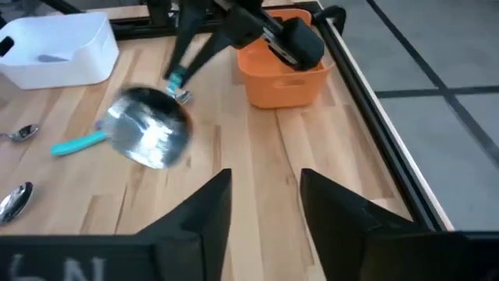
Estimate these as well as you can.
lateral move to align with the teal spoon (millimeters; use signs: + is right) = -280
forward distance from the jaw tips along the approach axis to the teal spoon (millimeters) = 251
